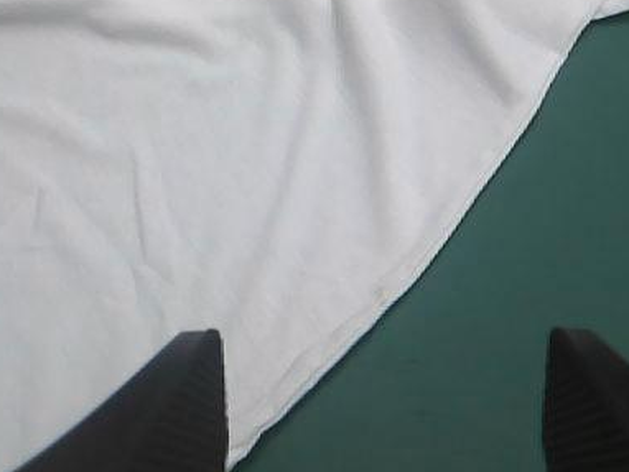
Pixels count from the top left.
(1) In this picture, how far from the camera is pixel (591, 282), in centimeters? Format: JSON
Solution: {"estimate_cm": 35.6}
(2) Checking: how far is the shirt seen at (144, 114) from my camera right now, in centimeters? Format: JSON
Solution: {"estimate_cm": 41.4}
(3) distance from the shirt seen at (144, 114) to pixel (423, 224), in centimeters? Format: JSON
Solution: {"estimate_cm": 15.3}
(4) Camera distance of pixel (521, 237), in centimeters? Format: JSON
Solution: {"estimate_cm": 36.8}
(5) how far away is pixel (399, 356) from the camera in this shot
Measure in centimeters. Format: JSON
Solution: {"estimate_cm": 35.1}
